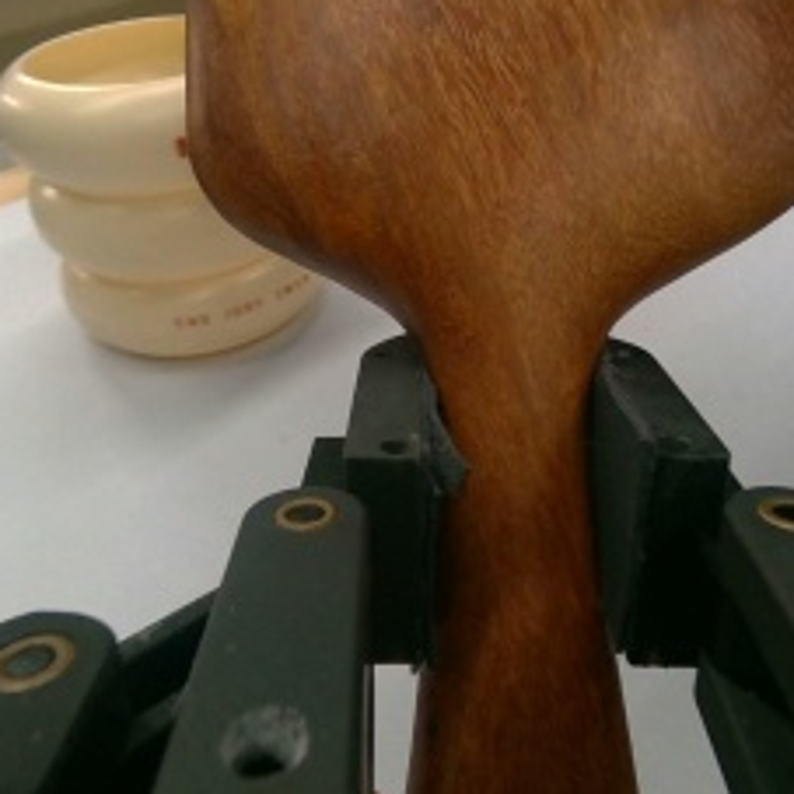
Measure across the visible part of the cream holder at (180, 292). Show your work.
True size ≈ 12.2 cm
Edges: (63, 39), (221, 347)
Size in the image = √((221 − 63)² + (347 − 39)²) = 346 px
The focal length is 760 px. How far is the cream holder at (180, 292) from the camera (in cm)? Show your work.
Distance = focal length × true size / size in the image = 760 × 12.2 / 346 = 26.8 cm
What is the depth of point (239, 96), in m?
0.087
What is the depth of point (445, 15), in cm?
8.2
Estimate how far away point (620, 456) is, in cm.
7.5
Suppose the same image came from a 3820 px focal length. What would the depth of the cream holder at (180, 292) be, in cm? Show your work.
Distance = focal length × true size / size in the image = 3820 × 12.2 / 346 = 134.7 cm
